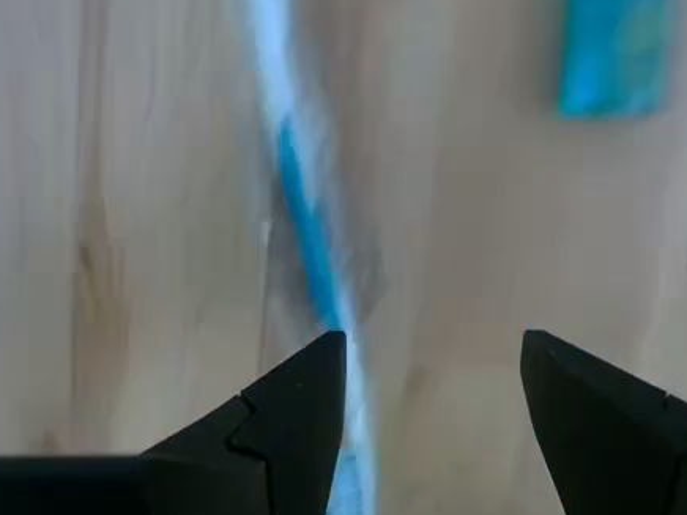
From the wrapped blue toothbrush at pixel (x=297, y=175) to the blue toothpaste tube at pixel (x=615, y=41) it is 9.6 cm.
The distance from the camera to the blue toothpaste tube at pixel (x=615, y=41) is 13.6 cm.
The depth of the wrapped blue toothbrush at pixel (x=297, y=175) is 13.8 cm.
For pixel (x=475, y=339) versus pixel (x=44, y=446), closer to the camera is pixel (x=44, y=446).
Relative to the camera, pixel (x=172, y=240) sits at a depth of 13.3 cm.
